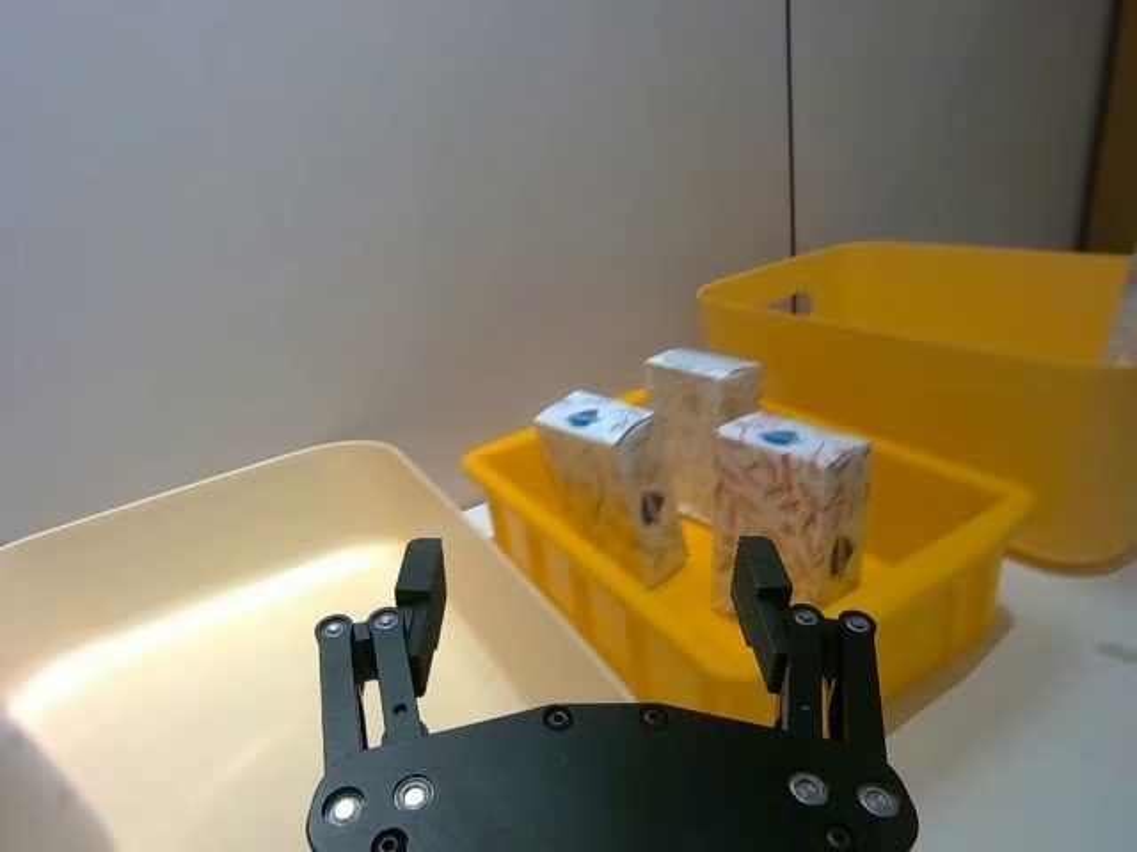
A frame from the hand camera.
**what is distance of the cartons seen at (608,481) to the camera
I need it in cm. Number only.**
35.2

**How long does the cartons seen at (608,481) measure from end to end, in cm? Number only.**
11.2

